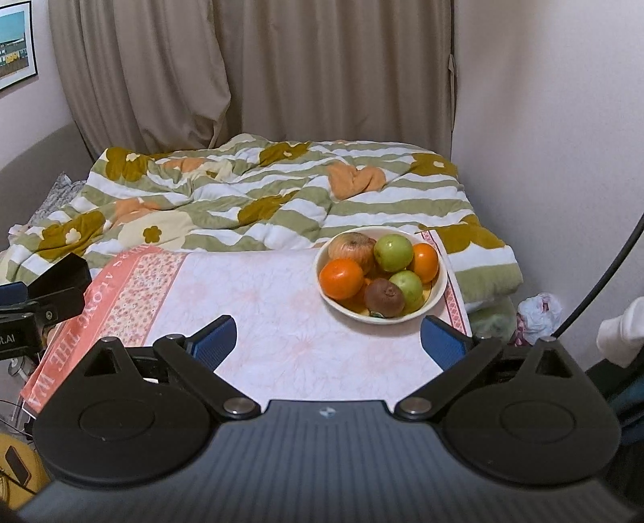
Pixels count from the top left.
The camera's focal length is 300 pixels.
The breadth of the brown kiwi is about 52 mm.
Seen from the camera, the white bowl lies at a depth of 401 mm.
